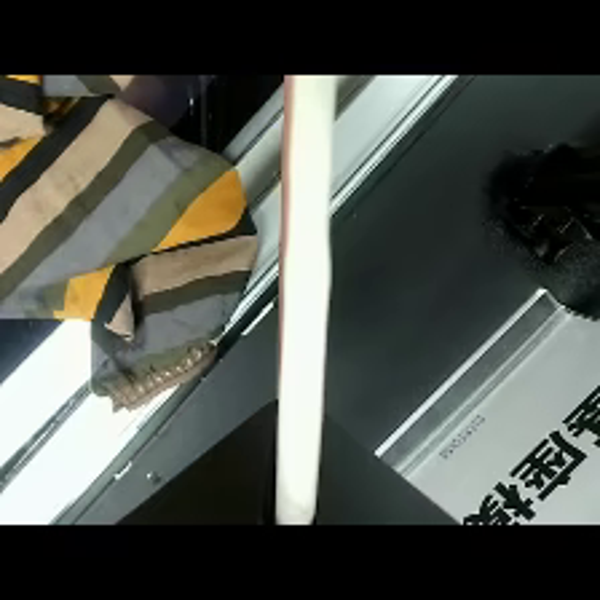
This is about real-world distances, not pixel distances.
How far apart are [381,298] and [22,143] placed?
24.0 centimetres

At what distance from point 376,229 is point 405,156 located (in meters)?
0.049

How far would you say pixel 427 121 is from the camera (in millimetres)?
407

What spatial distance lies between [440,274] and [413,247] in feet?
0.080

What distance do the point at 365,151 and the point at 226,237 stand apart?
0.110m

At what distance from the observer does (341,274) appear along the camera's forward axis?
1.302ft

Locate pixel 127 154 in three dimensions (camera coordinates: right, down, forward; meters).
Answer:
(-0.091, -0.095, 0.386)

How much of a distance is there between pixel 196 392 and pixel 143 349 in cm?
4.2

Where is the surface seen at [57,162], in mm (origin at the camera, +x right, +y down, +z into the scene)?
(-134, -90, 389)

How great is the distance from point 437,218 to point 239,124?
0.468 feet

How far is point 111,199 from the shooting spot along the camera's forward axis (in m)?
0.384

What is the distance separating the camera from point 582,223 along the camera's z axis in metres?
0.347

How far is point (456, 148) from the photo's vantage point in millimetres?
398

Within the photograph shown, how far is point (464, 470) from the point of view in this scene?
1.206 ft

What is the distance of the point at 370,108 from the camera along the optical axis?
424 mm

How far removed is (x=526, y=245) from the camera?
0.408 metres

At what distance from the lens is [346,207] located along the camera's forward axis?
1.334ft

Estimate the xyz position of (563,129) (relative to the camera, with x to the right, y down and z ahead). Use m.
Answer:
(0.179, -0.114, 0.405)
